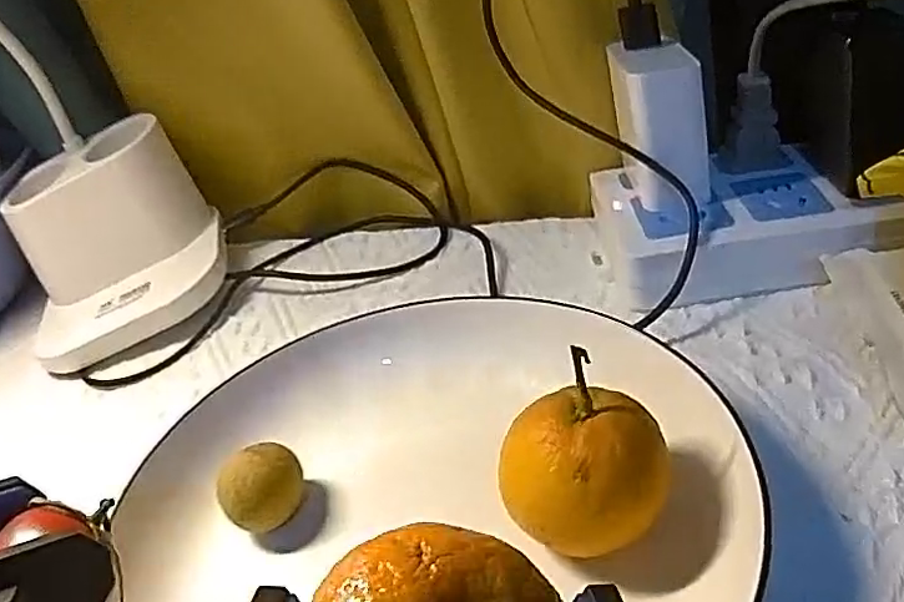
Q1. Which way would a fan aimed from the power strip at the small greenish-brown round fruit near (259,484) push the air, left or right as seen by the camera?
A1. left

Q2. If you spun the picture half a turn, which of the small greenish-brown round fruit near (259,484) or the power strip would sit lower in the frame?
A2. the power strip

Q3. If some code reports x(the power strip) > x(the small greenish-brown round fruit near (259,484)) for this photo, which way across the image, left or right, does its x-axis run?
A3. right

